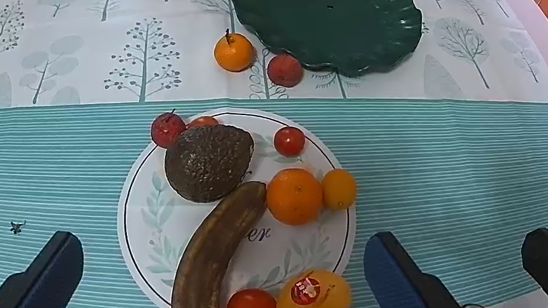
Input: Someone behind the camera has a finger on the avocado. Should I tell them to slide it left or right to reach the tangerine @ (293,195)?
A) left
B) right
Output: B
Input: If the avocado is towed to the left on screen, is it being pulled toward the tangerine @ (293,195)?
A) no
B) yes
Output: A
